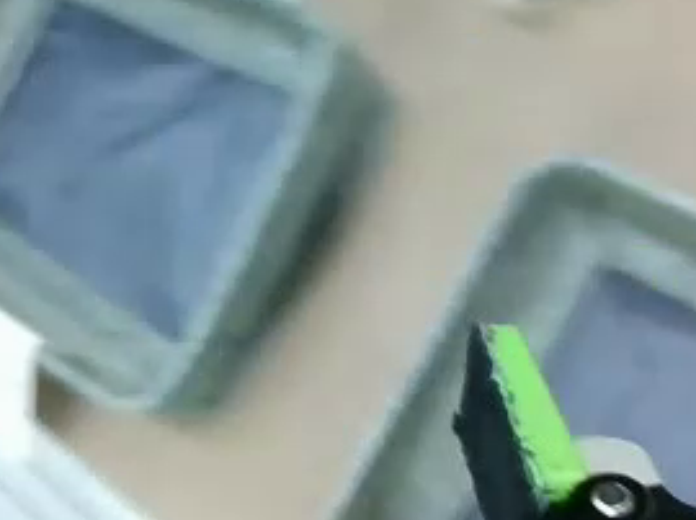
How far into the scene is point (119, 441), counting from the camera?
53.5 centimetres.
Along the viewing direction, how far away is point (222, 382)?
50.8 centimetres.
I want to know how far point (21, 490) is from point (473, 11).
49.6 centimetres.
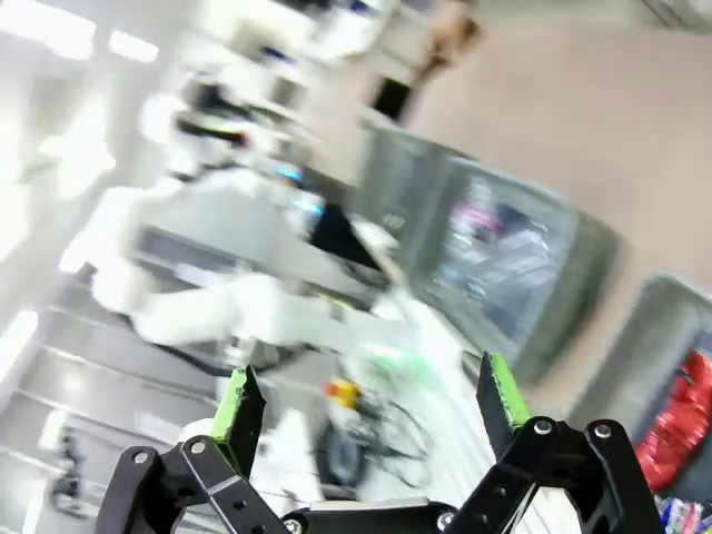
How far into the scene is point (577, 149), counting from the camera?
50.0 centimetres.
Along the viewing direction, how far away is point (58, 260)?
309.0 centimetres.
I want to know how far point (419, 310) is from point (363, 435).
55.1 centimetres.
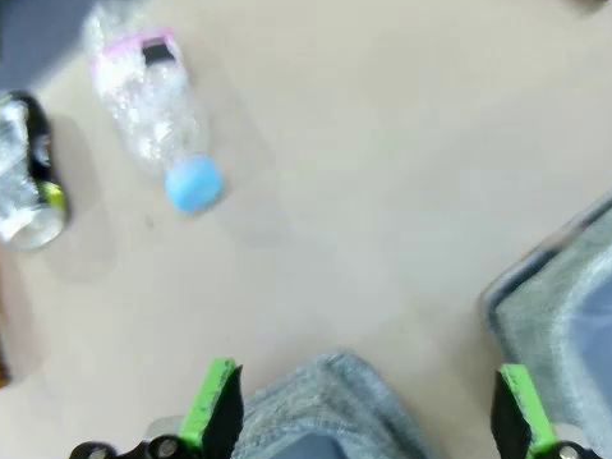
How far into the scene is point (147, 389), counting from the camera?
28.5 centimetres.
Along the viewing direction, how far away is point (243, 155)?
29.4 centimetres.
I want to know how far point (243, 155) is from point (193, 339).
12.1 centimetres.
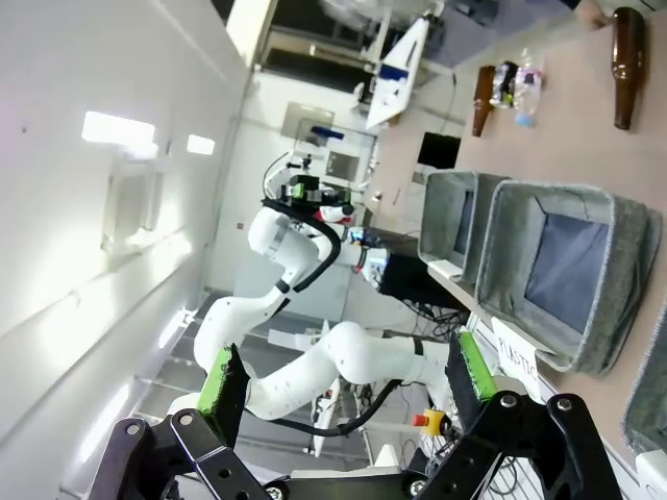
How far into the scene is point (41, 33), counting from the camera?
119.3 centimetres.
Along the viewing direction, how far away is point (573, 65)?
54.0 centimetres.
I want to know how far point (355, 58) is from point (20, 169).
478.9 centimetres.
